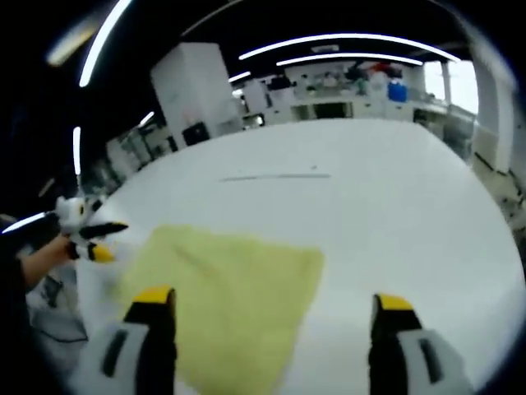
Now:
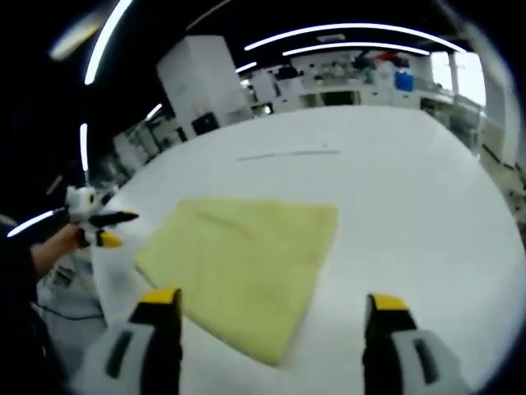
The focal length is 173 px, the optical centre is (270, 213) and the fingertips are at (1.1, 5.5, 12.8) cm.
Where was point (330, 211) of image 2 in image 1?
[316, 257]
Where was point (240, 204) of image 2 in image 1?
[218, 240]
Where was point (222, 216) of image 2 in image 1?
[199, 253]
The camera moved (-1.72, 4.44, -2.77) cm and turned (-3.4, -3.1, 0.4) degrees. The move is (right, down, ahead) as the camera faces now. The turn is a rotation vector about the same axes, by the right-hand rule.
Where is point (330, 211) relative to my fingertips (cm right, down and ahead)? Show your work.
In image 1: (316, 257)
Lens distortion: small
Corrected for the turn = (316, 257) rotated by (3.4, 3.1, -0.4) degrees = (326, 246)
Disparity in y = 246 - 211 = 35 px
Pixels from centre = 246 - 213 = 33 px
Depth = (focal length · move down - pixels from centre · move ahead) / disparity = (173 · 4.44 - 33 · (-2.77)) / 35 = (768.12 - (-91.41)) / 35 = 859.53 / 35 = 24.6 cm
Right of the camera ≈ 8.9 cm
Down from the camera ≈ -0.2 cm
Offset = (right, down, depth) - fingertips = (8.9, -0.2, 24.6) - (1.1, 5.5, 12.8) = (7.8, -5.7, 11.8) cm
If I closed now, would that point be between the fingertips? no
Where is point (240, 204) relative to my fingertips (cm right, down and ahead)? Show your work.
In image 1: (218, 240)
Lens distortion: small
Corrected for the turn = (218, 240) rotated by (3.4, 3.1, -0.4) degrees = (229, 230)
Disparity in y = 230 - 204 = 26 px
Pixels from centre = 230 - 213 = 17 px
Depth = (focal length · move down - pixels from centre · move ahead) / disparity = (173 · 4.44 - 17 · (-2.77)) / 26 = (768.12 - (-47.09)) / 26 = 815.21 / 26 = 31.4 cm
Right of the camera = (x - centre x) · depth / focal length = (240 - 270) · 31.4 / 173 = -5.4 cm
Down from the camera = (y - centre y) · depth / focal length = (204 - 213) · 31.4 / 173 = -1.6 cm
Offset = (right, down, depth) - fingertips = (-5.4, -1.6, 31.4) - (1.1, 5.5, 12.8) = (-6.5, -7.1, 18.6) cm
If I closed now, would that point be between the fingertips? no
